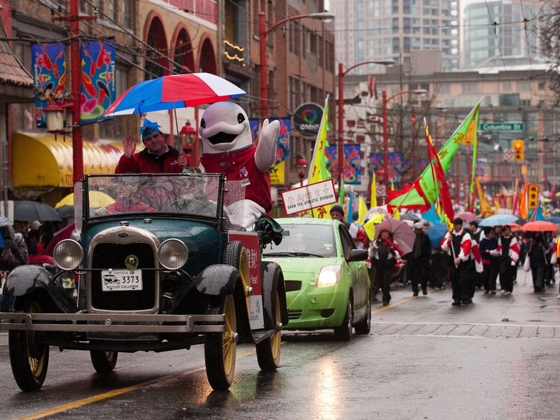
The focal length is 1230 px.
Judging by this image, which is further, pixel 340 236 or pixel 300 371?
pixel 340 236

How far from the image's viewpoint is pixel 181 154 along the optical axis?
1119 centimetres

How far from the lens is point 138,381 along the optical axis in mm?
10519

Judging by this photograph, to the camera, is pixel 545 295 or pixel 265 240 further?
pixel 545 295

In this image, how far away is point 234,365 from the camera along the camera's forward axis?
10.0 metres

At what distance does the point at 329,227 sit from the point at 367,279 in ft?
5.13

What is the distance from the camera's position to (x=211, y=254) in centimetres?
989

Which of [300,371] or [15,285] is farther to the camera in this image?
[300,371]

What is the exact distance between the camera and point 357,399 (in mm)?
9303

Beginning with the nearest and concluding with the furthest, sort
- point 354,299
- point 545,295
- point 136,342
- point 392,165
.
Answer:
point 136,342 → point 354,299 → point 545,295 → point 392,165

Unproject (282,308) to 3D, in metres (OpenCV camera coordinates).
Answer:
(0.02, 0.93, 11.70)

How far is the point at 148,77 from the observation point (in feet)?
137

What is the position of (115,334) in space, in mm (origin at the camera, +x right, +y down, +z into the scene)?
(-1257, 950, 9409)

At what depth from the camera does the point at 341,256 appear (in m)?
15.7

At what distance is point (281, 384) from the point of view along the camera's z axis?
1016cm

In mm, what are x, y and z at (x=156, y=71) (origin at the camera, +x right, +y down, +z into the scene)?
(-4219, -4742, 42010)

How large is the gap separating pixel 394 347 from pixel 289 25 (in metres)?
50.5

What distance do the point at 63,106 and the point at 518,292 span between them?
13553 millimetres

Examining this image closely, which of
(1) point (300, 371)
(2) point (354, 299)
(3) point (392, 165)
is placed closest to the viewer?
(1) point (300, 371)

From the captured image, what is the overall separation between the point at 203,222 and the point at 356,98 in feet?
166

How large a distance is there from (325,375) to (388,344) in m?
3.81

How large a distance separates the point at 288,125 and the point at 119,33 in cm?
611

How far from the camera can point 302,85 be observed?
68185 mm
